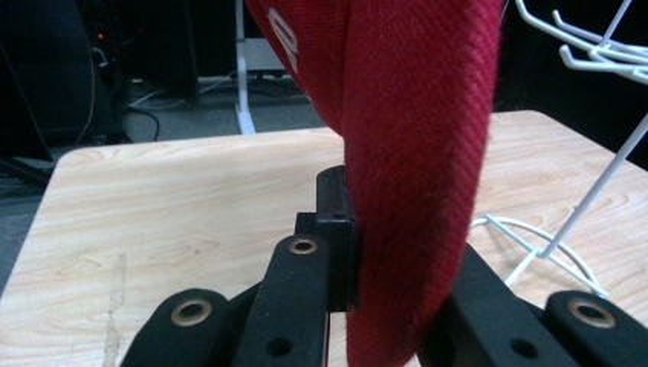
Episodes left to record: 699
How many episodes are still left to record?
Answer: There are 699 episodes left to record.
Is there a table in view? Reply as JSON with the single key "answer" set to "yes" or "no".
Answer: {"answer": "yes"}
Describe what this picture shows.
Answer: A black gripper holds a red fabric item above a light wooden table, with a white wire stand on the right.
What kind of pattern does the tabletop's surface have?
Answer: Light wood grain
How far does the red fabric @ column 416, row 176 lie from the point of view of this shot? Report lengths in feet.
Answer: approximately 0.2 feet
